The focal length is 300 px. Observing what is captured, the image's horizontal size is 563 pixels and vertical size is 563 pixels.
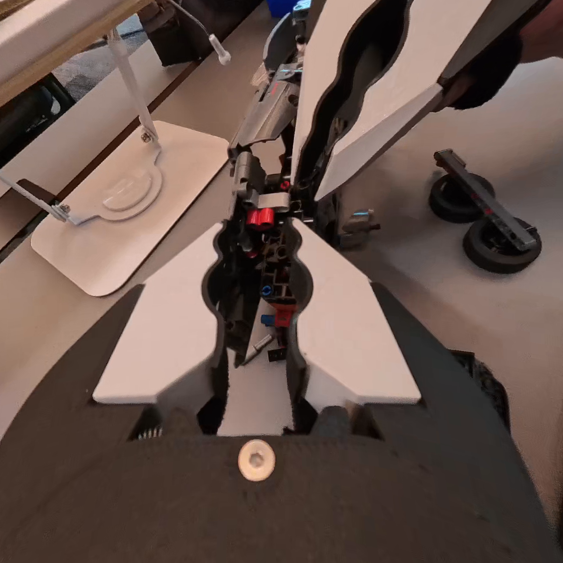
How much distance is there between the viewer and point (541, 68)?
29.8cm

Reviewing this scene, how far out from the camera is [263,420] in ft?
0.694

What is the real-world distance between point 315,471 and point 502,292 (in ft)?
0.736

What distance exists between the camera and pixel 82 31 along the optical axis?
0.184 meters

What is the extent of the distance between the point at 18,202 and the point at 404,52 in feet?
1.557

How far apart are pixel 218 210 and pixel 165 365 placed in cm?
24.9

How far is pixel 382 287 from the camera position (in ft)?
0.313

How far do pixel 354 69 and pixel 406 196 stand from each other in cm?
15.5

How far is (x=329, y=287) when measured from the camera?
0.308 feet

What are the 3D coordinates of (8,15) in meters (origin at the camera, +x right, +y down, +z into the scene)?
(-0.166, -0.162, 0.154)

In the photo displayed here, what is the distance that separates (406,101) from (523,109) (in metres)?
0.262

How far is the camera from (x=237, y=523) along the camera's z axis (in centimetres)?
4.6

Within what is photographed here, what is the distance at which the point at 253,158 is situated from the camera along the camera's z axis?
14.7 centimetres

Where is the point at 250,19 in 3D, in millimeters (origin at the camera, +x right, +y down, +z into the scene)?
(-53, -443, 458)

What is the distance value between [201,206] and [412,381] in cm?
27.8

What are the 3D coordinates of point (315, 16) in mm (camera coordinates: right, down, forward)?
(15, -119, 124)

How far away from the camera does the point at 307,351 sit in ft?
0.244

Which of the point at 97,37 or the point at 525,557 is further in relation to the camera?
the point at 97,37

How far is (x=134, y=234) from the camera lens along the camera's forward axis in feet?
0.980

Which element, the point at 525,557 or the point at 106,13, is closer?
the point at 525,557
